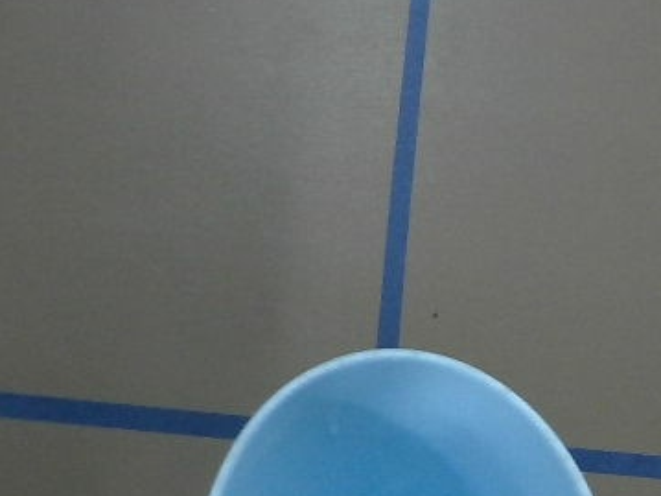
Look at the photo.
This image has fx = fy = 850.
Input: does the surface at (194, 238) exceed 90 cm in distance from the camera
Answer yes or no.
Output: No
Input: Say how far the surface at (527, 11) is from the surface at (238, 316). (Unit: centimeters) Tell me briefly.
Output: Looks like 20.8 cm.
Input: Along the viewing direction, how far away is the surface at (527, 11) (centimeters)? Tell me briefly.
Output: 41.8 cm from the camera.
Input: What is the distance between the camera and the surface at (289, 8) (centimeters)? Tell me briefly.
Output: Around 40.0 cm.
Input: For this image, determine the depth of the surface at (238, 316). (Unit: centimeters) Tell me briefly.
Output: I'd estimate 36.5 cm.
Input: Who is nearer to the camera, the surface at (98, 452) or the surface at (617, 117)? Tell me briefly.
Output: Should be the surface at (98, 452).
